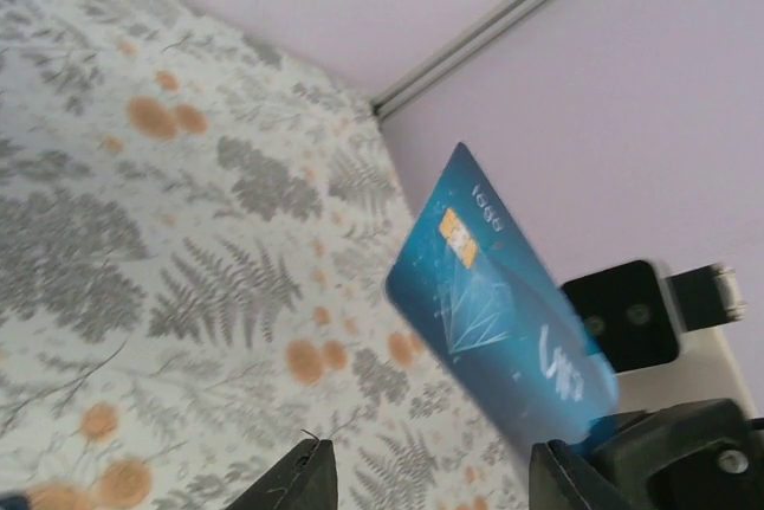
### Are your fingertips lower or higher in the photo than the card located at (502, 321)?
lower

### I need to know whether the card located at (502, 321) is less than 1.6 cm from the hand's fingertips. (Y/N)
N

